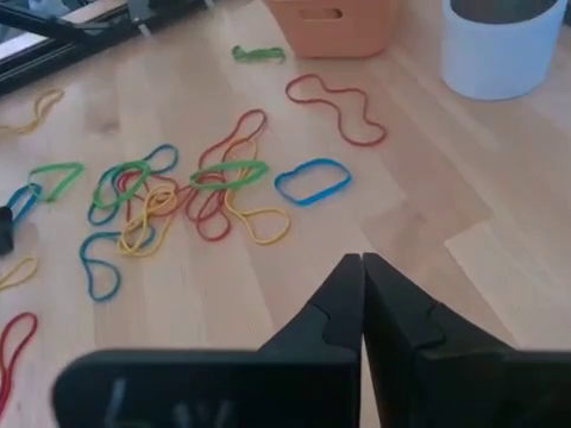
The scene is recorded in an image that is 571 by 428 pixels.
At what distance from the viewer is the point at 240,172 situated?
1.254 ft

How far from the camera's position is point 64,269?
38.2cm

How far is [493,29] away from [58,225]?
448mm

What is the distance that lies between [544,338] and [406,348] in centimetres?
22.2

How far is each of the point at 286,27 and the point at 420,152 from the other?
0.21m

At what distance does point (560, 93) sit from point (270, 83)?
0.969 ft

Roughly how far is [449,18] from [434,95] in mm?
71

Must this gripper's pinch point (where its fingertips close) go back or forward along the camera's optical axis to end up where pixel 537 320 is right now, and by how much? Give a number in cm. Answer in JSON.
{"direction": "forward", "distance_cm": 12.5}

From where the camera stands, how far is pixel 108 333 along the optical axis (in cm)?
32.7

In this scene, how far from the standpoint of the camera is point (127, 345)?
1.036 feet

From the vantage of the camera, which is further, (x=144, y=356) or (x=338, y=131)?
(x=338, y=131)

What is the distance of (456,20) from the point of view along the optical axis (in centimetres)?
30.8

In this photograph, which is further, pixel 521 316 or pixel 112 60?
pixel 112 60

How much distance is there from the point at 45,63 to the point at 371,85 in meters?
0.51

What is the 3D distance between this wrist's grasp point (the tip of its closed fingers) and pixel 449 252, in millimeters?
195

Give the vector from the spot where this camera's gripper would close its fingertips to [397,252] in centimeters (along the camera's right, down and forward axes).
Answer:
(6.5, 1.1, 18.0)

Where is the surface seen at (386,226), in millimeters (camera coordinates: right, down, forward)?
(81, 10, 303)

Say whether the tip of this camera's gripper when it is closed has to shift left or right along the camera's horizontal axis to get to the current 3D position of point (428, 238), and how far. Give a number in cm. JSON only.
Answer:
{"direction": "right", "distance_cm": 8.9}

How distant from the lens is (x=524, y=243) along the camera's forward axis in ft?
0.86

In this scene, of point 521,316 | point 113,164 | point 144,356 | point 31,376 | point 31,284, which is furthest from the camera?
point 113,164

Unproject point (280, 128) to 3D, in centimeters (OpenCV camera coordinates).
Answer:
(-0.5, -8.8, 40.2)

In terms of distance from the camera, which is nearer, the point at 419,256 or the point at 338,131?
the point at 419,256

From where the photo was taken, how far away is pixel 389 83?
391 mm

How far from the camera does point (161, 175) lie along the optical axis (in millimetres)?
416

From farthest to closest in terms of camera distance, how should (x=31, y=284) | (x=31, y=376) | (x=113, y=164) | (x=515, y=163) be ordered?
(x=113, y=164) > (x=31, y=284) > (x=31, y=376) > (x=515, y=163)

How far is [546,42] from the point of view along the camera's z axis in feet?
0.98

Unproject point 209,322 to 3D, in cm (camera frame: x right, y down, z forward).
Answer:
(-5.7, 8.4, 30.4)
